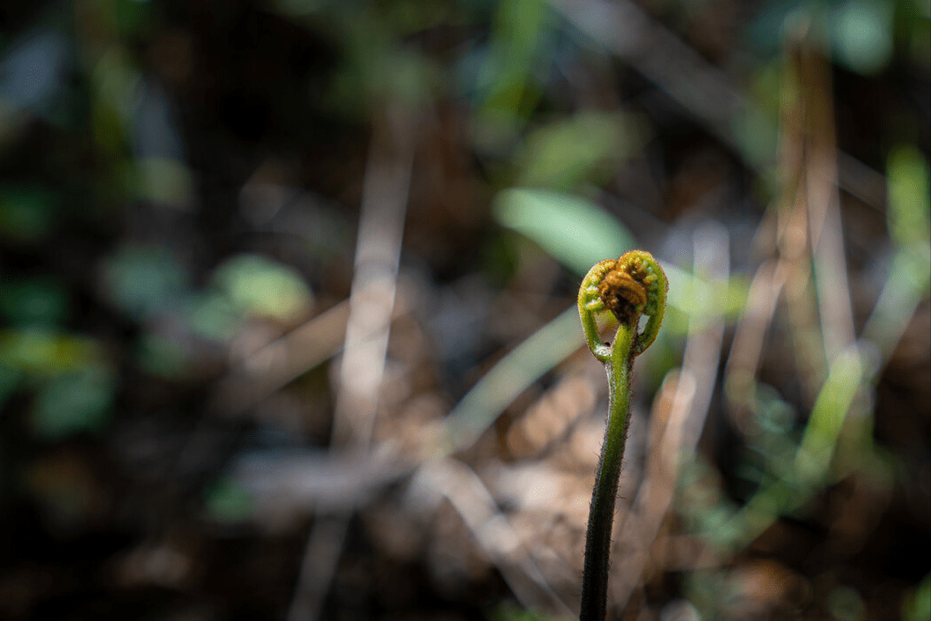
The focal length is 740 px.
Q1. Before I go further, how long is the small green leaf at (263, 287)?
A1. around 3.4 cm

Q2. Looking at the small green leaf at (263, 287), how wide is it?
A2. around 1.9 cm

